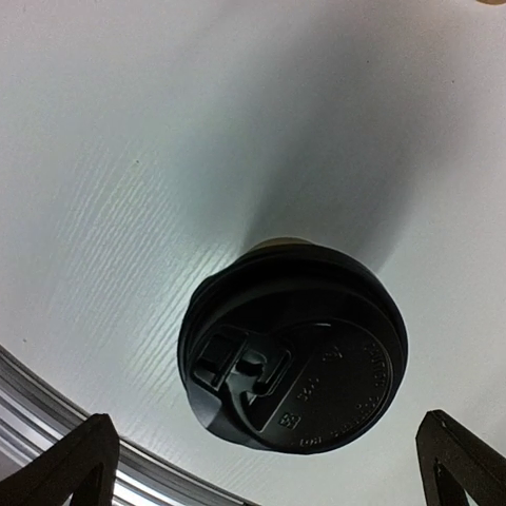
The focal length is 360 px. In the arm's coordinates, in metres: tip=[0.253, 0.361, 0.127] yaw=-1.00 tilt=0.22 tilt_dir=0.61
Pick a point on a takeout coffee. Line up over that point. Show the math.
Takeout coffee: pixel (293, 358)
Where the gripper would land: (267, 387)
Gap right in the image: about 0.008 m
Gap up in the image: about 0.010 m
Image right, in the arm's axes = (cos(yaw), sin(yaw)) = (cos(-1.00), sin(-1.00)) = (0.540, -0.841)
Image up, in the arm's axes = (-sin(yaw), cos(yaw)) = (0.841, 0.540)
Move = gap right * image right + gap up * image up = 0.008 * (0.540, -0.841) + 0.010 * (0.841, 0.540) = (0.013, -0.001) m
New position = tip + move = (0.253, 0.361) + (0.013, -0.001) = (0.266, 0.360) m
Length of the move = sqrt(0.013^2 + (-0.001)^2) = 0.013 m
Lined up before the move (within 0.02 m)? 0.013 < 0.02, so yes
